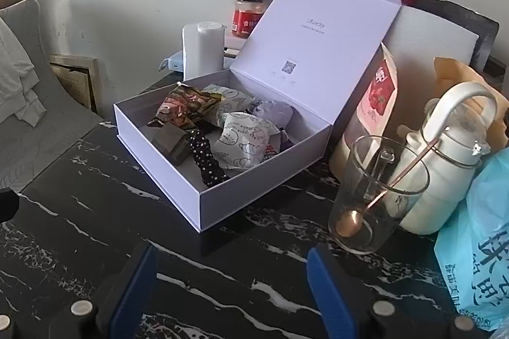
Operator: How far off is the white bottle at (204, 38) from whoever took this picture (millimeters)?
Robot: About 487 mm.
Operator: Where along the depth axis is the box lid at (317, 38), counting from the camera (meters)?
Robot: About 0.420 m.
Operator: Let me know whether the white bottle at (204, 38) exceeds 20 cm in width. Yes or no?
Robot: No.
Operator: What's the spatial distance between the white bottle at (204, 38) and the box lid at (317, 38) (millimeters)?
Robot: About 196 mm.
